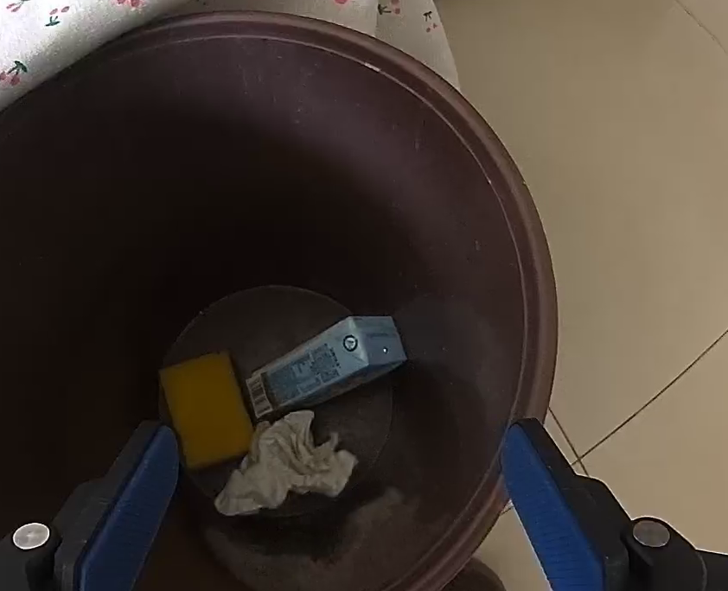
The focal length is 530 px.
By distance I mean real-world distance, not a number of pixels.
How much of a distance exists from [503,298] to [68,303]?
0.241 metres

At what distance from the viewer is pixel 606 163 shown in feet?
1.715

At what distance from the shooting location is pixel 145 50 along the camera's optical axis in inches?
7.86

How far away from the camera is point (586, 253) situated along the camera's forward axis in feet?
1.605

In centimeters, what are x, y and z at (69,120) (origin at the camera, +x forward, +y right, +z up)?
(20.2, -13.0, 7.8)

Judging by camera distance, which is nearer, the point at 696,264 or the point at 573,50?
the point at 696,264

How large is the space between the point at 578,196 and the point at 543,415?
41.2 cm

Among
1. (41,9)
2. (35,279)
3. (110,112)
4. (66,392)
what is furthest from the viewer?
(66,392)

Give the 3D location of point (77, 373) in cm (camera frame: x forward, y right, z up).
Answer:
(29.9, -18.0, -5.0)

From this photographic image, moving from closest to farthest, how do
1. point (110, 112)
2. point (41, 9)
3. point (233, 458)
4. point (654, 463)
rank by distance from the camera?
point (41, 9) → point (110, 112) → point (233, 458) → point (654, 463)

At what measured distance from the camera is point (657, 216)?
1.666 feet

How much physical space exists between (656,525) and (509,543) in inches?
15.00

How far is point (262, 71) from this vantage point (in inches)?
8.80

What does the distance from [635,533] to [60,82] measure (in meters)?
0.241

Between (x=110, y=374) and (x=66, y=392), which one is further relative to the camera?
(x=110, y=374)

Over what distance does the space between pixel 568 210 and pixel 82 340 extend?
17.59 inches

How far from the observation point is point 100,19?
0.566ft

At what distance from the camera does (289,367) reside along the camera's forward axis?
0.374m

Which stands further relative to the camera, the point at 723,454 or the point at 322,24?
the point at 723,454

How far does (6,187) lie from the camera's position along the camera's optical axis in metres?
0.198

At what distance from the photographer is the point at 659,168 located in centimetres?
52.7

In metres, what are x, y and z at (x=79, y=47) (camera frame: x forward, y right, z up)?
(0.175, -0.113, 0.099)
